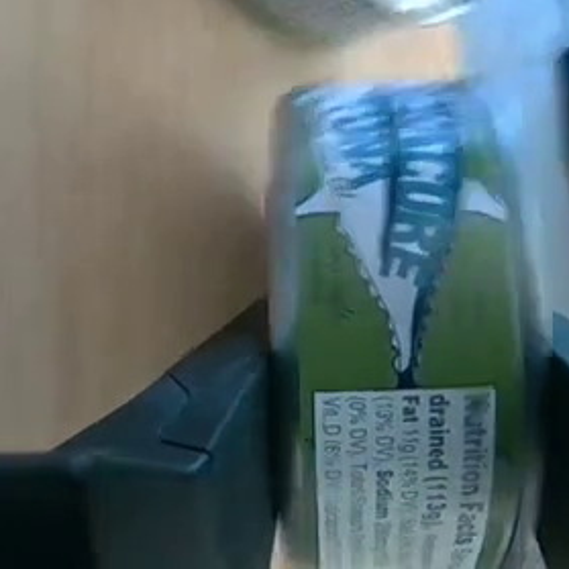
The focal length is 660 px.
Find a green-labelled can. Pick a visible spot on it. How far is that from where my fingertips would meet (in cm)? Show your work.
Where the fingertips would meet: pixel (401, 316), depth ≈ 10.9 cm
Green-labelled can: pixel (404, 347), depth ≈ 7.6 cm
Forward = object depth - fingertip depth = 7.6 - 10.9 = -3.3 cm
Right of the fingertips ≈ -0.3 cm
Down from the fingertips ≈ -0.2 cm
Straight-line distance = sqrt(forward^2 + right^2 + down^2) = sqrt((-3.3)^2 + (-0.3)^2 + (-0.2)^2) = 3.3 cm
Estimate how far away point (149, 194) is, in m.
0.135
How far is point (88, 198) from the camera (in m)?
0.125
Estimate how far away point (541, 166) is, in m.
2.518
